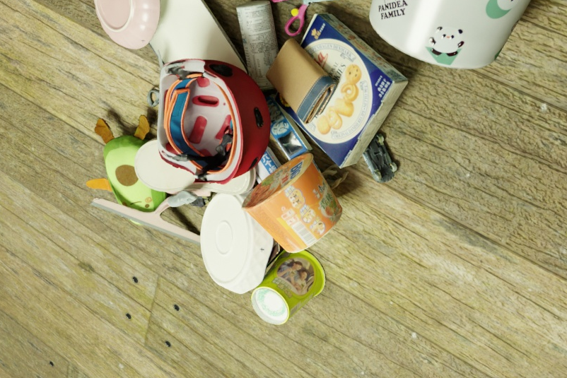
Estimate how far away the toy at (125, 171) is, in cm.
134.2
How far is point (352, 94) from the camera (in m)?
1.022
